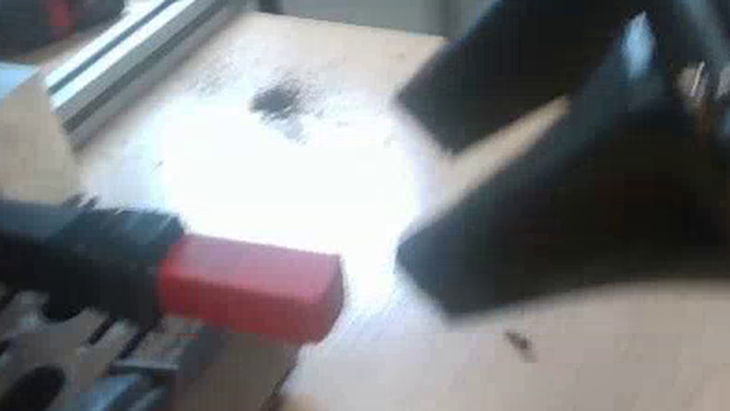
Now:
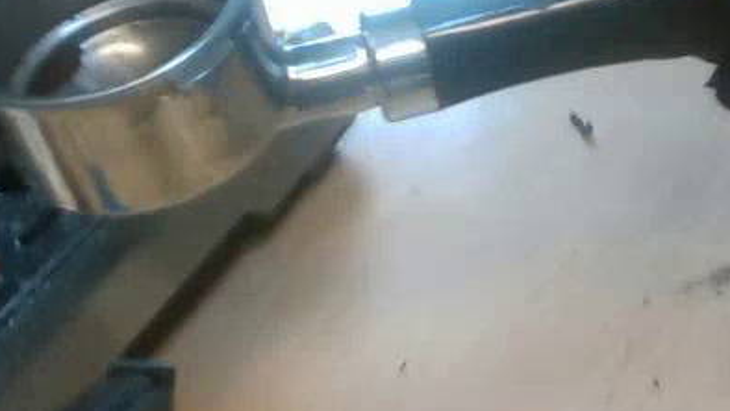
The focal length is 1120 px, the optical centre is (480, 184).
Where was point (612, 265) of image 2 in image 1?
out of view
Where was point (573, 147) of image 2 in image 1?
[514, 366]
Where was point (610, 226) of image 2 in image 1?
out of view
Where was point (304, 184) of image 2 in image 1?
out of view
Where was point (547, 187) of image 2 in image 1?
[492, 409]
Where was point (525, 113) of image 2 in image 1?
[463, 335]
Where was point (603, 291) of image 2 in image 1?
out of view
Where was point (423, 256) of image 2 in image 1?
out of view
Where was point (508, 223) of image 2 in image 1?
out of view
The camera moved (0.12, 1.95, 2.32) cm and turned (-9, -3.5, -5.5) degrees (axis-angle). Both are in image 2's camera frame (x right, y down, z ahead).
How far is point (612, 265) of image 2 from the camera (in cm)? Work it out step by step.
In image 1: out of view, so can't triangulate
Depth ≈ 41.5 cm
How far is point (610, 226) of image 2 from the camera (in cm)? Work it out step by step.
In image 1: out of view, so can't triangulate
Depth ≈ 43.0 cm
